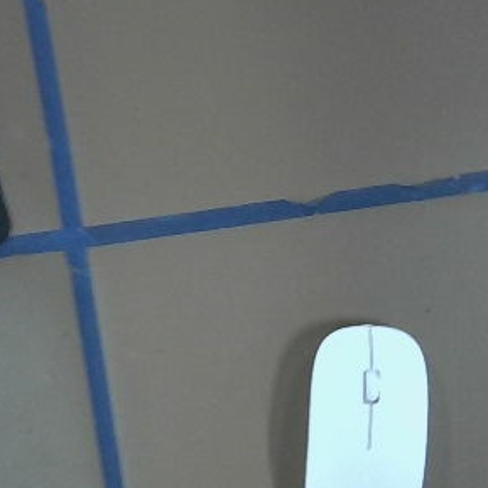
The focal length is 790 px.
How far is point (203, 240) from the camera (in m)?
0.379
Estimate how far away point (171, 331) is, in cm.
38.6
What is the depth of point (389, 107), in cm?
37.3
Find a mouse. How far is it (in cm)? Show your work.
Location: (367, 379)
Edge pixels: (307, 432), (425, 438)
Apparent size = sqrt((425 - 307)^2 + (438 - 432)^2) = 118 px
Actual size: about 5.8 cm
Depth = focal length * actual size / apparent size = 790 * 5.8 / 118 = 38.8 cm
